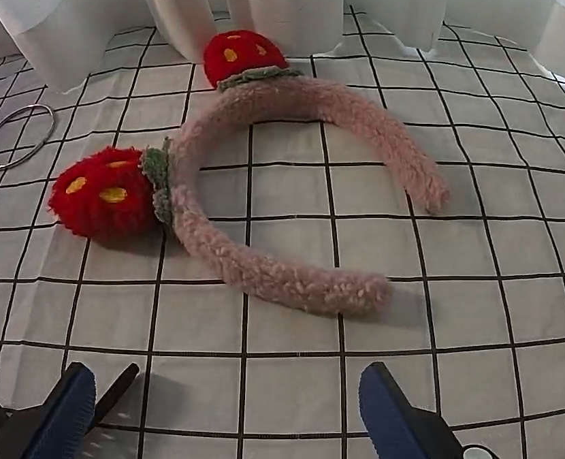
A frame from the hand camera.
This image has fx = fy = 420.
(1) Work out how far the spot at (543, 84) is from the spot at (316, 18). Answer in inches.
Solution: approx. 8.4 in
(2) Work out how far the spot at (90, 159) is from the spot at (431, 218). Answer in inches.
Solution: approx. 7.8 in
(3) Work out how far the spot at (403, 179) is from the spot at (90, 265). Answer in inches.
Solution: approx. 7.4 in
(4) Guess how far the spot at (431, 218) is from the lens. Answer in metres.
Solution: approx. 0.235 m
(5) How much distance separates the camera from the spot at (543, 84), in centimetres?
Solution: approx. 31.2 cm
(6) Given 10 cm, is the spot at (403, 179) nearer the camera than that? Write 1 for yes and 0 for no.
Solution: 0
